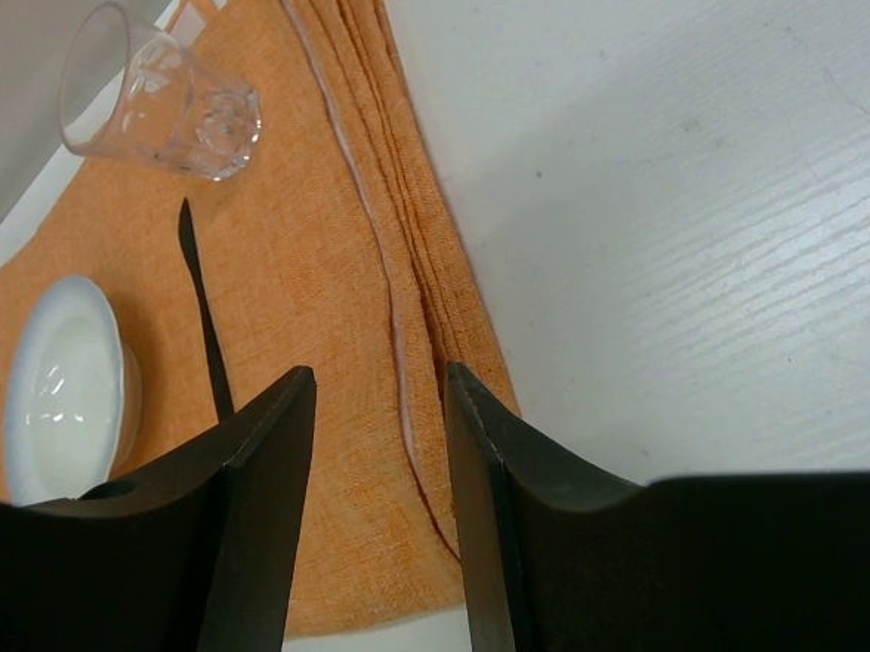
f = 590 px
Operator: from the fingertips, is the white plate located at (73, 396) under 60 centimetres away
(yes/no)
Robot: yes
